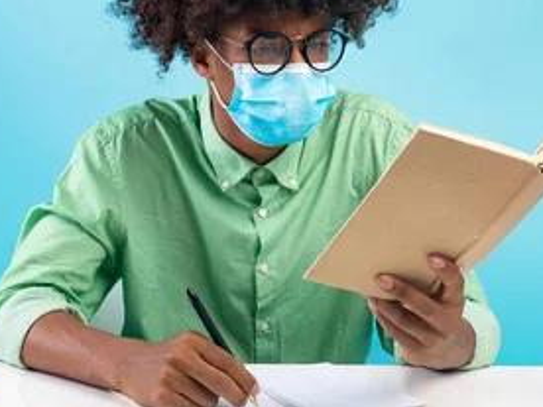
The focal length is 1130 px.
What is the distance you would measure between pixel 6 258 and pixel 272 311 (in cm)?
145

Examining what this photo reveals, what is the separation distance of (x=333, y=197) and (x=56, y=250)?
504 millimetres

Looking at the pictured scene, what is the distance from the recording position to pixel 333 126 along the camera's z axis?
6.81 ft

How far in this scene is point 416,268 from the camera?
147cm

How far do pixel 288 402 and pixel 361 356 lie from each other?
1.96ft

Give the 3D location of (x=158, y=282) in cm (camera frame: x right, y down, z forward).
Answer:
(-20, 14, 200)

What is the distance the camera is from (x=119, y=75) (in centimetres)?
321

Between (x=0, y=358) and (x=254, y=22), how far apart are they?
2.25ft

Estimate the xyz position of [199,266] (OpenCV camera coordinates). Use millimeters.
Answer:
(-129, 113, 2027)

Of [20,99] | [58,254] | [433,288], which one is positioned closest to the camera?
[433,288]

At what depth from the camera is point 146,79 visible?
325cm

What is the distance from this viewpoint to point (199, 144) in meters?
2.04

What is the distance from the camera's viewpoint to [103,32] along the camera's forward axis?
3.20m

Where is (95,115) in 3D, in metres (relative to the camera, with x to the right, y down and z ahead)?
(-0.50, -0.25, 3.21)

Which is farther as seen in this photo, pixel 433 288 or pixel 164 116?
pixel 164 116

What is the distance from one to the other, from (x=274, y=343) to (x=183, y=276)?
0.66ft

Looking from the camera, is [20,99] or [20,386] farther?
[20,99]

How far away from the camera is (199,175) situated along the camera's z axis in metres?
2.02

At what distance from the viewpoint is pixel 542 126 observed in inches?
125

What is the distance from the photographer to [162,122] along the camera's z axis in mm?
2051

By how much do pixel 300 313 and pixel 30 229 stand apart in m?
0.50

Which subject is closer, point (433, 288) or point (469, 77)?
point (433, 288)

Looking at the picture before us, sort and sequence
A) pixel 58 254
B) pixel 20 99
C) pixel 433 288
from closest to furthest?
pixel 433 288 → pixel 58 254 → pixel 20 99
